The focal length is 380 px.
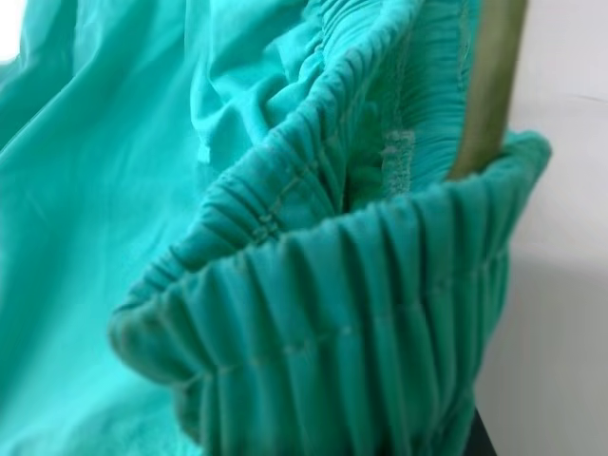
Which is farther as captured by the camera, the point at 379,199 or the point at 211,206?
the point at 379,199

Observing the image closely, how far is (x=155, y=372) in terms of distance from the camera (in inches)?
2.50

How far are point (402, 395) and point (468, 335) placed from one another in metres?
0.02

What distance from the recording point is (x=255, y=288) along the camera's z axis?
2.38 inches

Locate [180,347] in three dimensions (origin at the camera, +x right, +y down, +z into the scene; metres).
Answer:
(-0.020, 0.020, 0.062)

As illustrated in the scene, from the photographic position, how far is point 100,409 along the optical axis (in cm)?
13.4

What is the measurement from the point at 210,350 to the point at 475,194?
0.05 metres

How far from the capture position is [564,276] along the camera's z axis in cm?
13.7

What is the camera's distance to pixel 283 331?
0.06 meters

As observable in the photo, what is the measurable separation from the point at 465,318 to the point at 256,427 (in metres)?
0.04

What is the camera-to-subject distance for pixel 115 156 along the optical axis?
0.607 ft

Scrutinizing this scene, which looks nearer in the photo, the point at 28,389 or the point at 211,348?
the point at 211,348

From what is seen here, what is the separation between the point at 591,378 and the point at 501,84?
0.10 meters

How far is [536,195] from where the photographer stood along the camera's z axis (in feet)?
0.49

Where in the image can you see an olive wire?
[490,85]

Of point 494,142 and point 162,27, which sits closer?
point 494,142

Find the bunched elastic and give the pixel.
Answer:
(313, 313)

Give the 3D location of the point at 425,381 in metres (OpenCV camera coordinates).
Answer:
(0.022, 0.027, 0.065)

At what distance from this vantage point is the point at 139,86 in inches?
7.61
